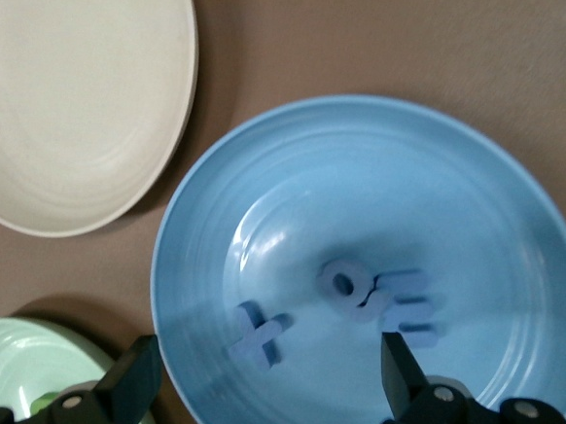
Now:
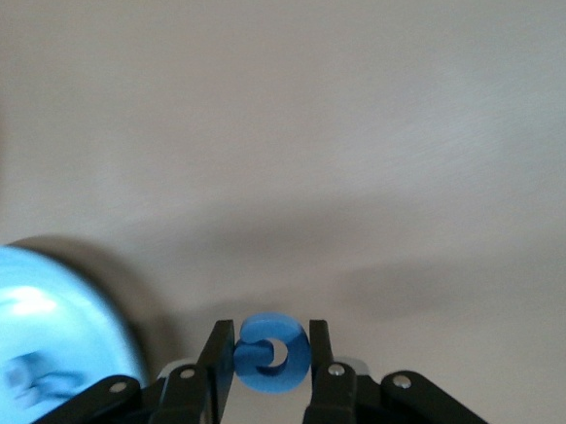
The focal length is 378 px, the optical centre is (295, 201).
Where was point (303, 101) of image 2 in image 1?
out of view
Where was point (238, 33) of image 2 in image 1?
out of view
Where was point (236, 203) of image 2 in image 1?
out of view
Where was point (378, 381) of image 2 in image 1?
on the gripper
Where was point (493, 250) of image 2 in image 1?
out of view
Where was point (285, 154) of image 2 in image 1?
out of view
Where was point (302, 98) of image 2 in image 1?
out of view
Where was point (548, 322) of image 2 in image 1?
out of view
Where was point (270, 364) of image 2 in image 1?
moved
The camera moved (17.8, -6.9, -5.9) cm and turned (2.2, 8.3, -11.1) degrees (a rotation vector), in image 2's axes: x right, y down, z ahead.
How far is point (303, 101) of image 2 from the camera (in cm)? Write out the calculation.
In image 1: out of view, so can't triangulate
Depth ≈ 22.5 cm
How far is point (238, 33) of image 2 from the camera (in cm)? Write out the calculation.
In image 1: out of view, so can't triangulate
Depth ≈ 22.9 cm
